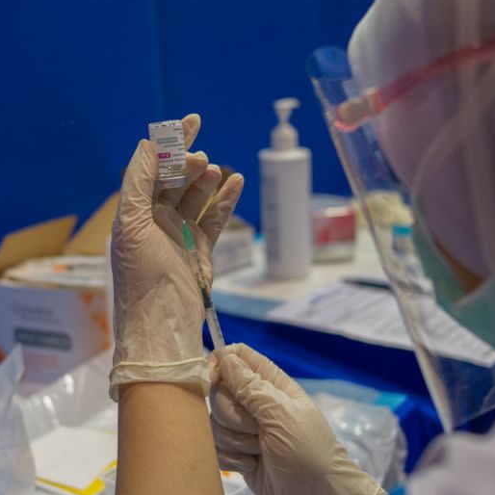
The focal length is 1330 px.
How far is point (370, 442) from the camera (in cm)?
109.2
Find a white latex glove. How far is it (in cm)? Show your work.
Location: (164, 268)
Opposite edges: (150, 379), (185, 117)
Size in pixels = √((185 - 150)² + (379 - 117)²) = 264 px
Real size ≈ 18.1 cm
Depth = focal length · real size / size in pixels = 1330 · 18.1 / 264 = 91.2 cm
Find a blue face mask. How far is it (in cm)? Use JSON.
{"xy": [478, 304], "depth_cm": 76.2}
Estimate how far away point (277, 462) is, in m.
0.91
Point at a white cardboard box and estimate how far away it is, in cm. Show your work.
Location: (46, 308)
Opposite edges: (23, 377), (71, 216)
Size in pixels = √((71 - 23)² + (377 - 216)²) = 168 px
Real size ≈ 16.2 cm
Depth = focal length · real size / size in pixels = 1330 · 16.2 / 168 = 128.2 cm
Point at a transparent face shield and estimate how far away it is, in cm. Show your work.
Location: (399, 247)
Opposite edges: (332, 50), (477, 414)
Size in pixels = √((477 - 332)² + (414 - 50)²) = 392 px
Real size ≈ 24.7 cm
Depth = focal length · real size / size in pixels = 1330 · 24.7 / 392 = 83.8 cm
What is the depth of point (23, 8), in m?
1.36
